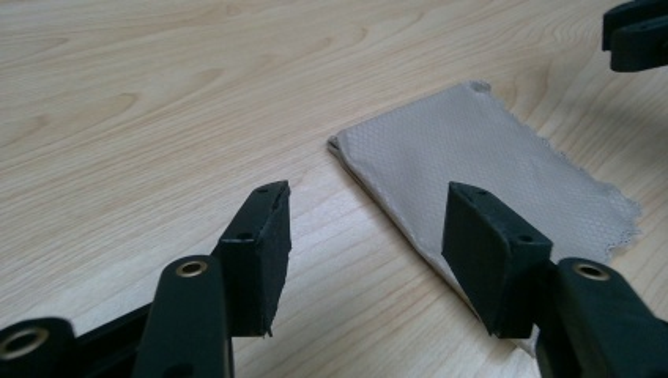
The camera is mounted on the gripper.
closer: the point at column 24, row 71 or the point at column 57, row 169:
the point at column 57, row 169
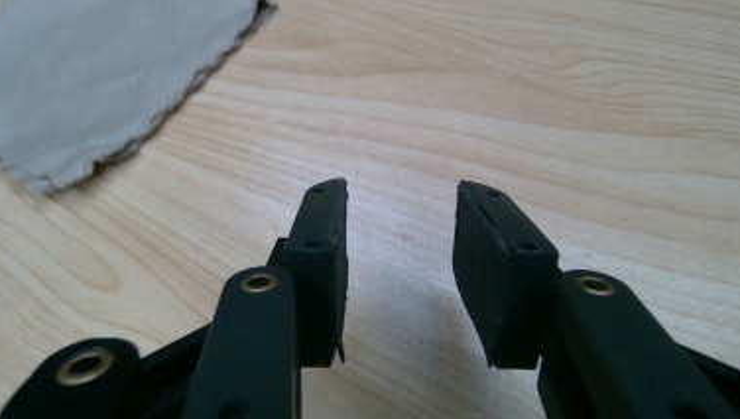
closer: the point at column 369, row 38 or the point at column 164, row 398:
the point at column 164, row 398
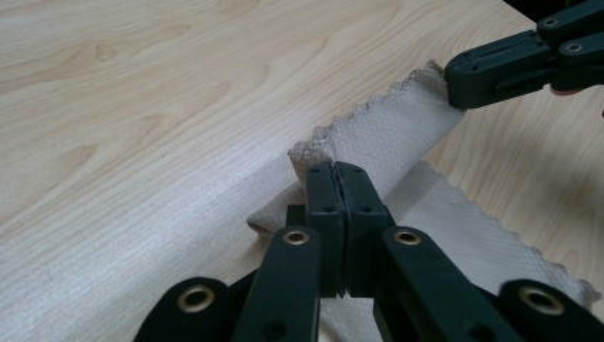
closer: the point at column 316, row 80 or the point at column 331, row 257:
the point at column 331, row 257
